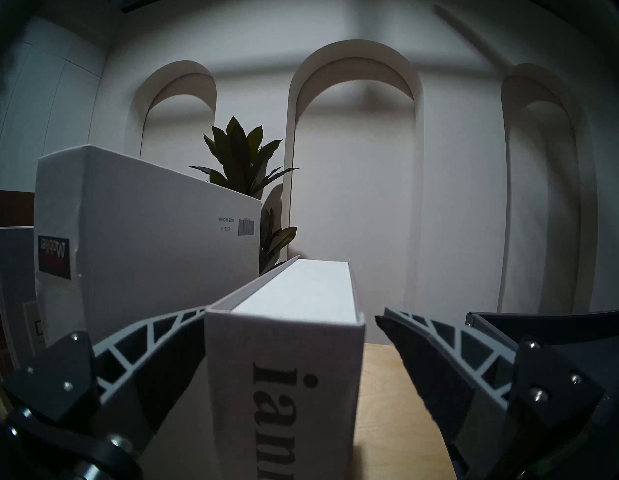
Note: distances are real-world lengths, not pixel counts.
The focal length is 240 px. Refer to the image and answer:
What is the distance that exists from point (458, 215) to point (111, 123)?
99.56 inches

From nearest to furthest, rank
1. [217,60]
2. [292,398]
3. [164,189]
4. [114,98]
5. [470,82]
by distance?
[292,398], [164,189], [470,82], [217,60], [114,98]

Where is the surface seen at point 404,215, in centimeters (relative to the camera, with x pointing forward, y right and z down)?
(150.5, 60.2, -15.5)

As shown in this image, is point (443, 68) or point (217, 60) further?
point (217, 60)

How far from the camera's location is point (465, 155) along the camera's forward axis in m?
1.267

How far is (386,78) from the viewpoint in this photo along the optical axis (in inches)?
59.03

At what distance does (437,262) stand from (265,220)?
1005 millimetres

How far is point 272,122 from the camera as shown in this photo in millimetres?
1425

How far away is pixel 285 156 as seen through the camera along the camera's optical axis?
1.430m

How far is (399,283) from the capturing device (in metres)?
1.521

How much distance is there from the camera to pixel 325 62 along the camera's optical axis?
1512 mm

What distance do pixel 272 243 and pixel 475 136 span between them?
1.319 m

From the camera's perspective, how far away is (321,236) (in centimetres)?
159.9

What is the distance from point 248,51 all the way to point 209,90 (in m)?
0.446

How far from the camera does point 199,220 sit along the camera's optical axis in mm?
130

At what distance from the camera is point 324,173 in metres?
1.582

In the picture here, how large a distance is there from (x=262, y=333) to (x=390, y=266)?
1.561m

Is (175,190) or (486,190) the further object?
(486,190)

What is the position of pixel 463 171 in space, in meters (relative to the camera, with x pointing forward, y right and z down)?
(1.273, 0.857, -0.381)

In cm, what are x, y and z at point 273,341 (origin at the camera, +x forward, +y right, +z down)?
(6.7, -1.0, 2.9)

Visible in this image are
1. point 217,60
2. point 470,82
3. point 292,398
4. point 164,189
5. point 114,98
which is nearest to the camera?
point 292,398

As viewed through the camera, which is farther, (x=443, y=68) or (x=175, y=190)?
(x=443, y=68)

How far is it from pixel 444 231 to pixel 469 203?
210mm
